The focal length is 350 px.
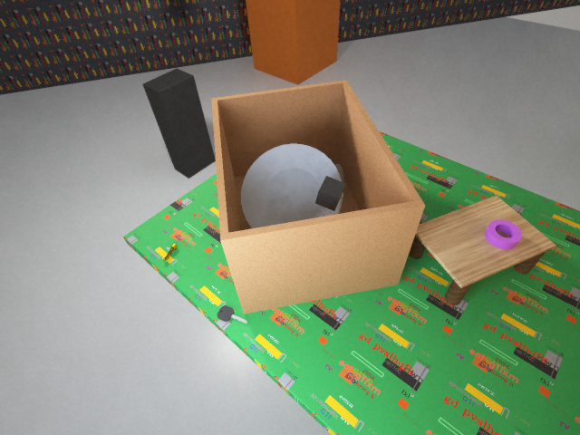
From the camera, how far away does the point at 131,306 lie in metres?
1.68

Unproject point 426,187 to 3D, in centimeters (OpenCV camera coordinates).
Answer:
(33.3, -7.4, 84.9)

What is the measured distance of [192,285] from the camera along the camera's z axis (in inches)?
27.33

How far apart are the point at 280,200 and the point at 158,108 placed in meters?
1.60

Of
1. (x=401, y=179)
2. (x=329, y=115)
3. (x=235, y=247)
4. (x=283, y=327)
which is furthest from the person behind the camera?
(x=329, y=115)

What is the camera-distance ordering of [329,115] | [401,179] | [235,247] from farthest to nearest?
[329,115] → [401,179] → [235,247]

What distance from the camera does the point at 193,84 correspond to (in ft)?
6.52

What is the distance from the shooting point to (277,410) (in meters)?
1.35

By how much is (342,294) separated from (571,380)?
37.6cm

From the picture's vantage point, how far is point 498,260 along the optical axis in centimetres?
60.5

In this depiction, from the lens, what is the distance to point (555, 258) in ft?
2.28

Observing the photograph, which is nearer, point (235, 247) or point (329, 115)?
point (235, 247)

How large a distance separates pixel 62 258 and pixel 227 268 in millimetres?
1631

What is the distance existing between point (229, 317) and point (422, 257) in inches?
15.82

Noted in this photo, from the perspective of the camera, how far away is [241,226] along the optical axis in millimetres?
789

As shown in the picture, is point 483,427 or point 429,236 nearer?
point 483,427

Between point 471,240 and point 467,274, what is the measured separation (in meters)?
0.08

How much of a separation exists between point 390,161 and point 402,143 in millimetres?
431

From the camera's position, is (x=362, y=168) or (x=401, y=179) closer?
(x=401, y=179)

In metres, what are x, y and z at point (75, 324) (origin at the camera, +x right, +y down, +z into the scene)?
(-1.005, 0.504, 1.632)

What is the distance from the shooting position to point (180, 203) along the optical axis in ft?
2.80

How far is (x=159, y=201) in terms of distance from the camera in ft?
7.11

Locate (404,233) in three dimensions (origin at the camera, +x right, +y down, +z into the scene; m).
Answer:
(0.182, 0.025, 0.552)
